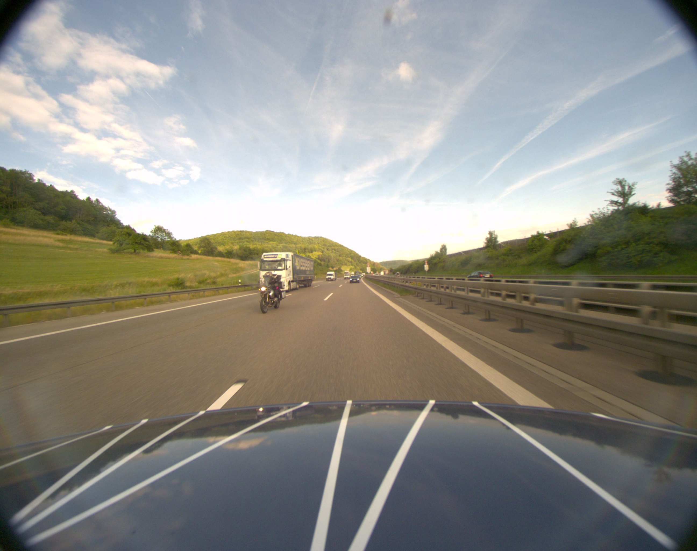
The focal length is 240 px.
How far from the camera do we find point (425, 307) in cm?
1132

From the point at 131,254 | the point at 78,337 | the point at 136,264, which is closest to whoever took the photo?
the point at 78,337

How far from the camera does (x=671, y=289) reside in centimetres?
1509

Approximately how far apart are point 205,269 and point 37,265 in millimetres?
24849

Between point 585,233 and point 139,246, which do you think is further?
point 139,246

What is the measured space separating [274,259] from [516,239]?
5199 cm

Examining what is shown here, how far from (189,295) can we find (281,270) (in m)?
7.36

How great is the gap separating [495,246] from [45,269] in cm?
8051

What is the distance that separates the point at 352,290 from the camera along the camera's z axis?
2462 cm

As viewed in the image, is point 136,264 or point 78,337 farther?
point 136,264

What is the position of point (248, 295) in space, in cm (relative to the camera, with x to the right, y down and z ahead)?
(-897, 152, 2153)

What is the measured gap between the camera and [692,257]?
19520mm

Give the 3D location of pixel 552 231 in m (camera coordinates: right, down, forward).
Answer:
(34.86, -8.09, 42.18)

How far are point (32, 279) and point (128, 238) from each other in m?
42.2

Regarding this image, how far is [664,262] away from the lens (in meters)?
21.1

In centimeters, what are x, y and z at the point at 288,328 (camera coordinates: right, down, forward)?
(-196, 159, 784)

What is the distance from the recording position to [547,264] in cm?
3394

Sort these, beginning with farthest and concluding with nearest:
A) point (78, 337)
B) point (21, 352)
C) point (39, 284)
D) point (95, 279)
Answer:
1. point (95, 279)
2. point (39, 284)
3. point (78, 337)
4. point (21, 352)

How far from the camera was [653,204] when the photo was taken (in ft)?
83.7

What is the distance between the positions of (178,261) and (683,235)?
87.8m

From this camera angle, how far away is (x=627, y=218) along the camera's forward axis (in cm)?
2564

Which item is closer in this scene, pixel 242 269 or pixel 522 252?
pixel 522 252

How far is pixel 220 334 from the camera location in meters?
7.23
